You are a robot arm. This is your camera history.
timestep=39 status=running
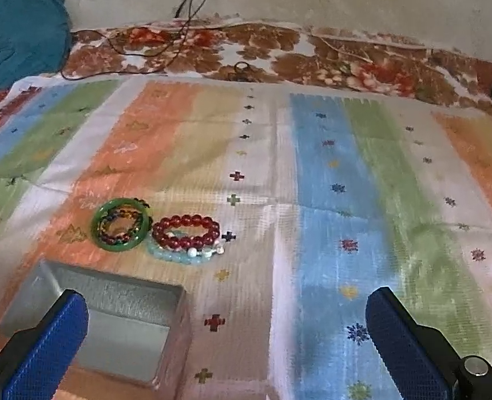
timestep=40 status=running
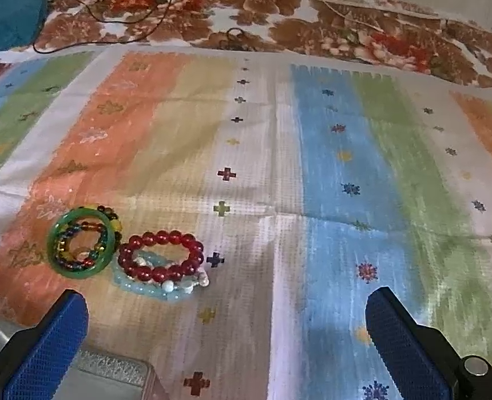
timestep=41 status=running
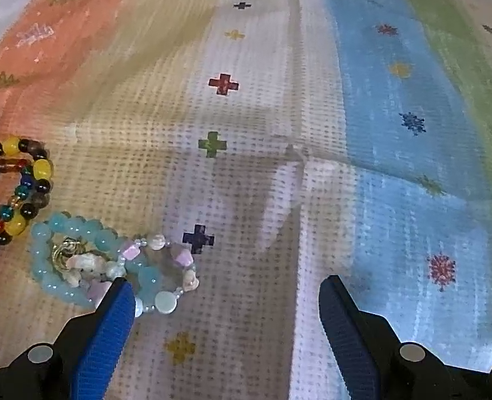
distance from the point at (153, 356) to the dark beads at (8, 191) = 5.4 in.
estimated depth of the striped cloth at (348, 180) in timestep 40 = 15.7 in.
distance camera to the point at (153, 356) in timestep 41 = 6.0 in.
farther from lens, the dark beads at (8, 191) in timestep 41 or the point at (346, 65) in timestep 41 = The point at (346, 65) in timestep 41.
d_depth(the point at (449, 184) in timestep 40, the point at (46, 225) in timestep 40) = 3.3 in.
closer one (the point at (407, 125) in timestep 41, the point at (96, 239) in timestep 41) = The point at (96, 239) in timestep 41.
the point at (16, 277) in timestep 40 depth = 11.0 in.
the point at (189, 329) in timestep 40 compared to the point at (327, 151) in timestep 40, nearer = The point at (189, 329) in timestep 40.
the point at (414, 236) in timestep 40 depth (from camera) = 13.4 in.
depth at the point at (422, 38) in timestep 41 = 11.9 in.
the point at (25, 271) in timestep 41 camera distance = 6.5 in.
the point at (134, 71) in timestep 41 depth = 9.3 in.
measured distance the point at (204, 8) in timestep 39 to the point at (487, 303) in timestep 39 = 40.9 in.
